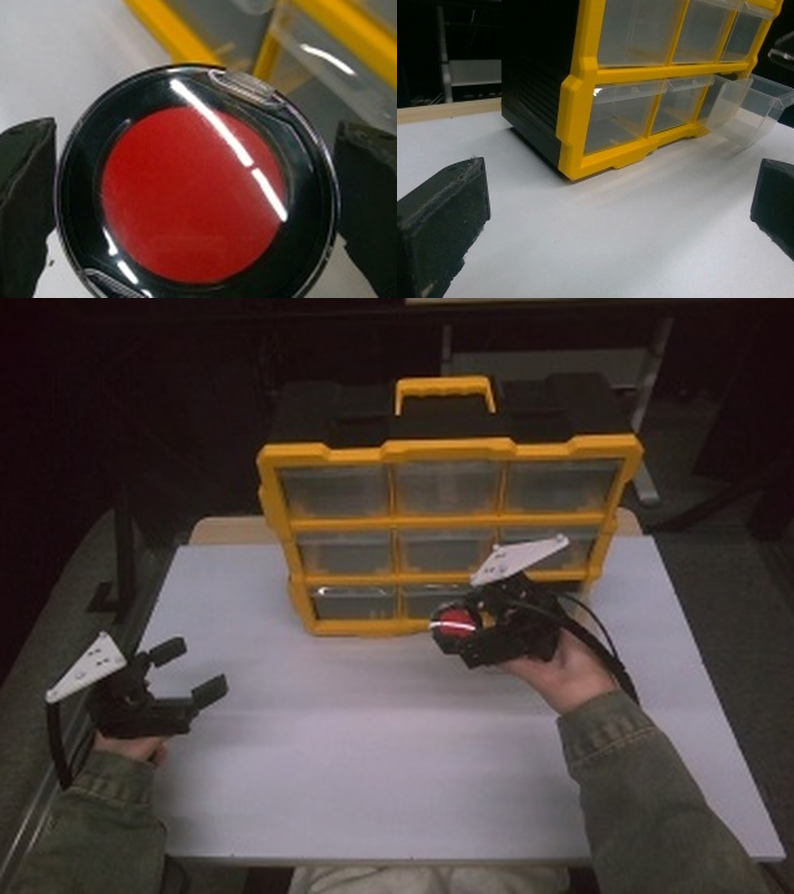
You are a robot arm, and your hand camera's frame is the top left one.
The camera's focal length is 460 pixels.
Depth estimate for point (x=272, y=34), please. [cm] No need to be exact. I'd estimate 23 cm.
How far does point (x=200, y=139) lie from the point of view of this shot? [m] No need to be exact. Maybe 0.09 m.
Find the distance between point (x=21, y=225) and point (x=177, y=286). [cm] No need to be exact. Somewhere around 3 cm.
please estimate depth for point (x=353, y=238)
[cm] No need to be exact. I'd estimate 9 cm.
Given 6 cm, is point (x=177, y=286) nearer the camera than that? No
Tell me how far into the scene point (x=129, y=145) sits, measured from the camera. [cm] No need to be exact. Depth: 8 cm.
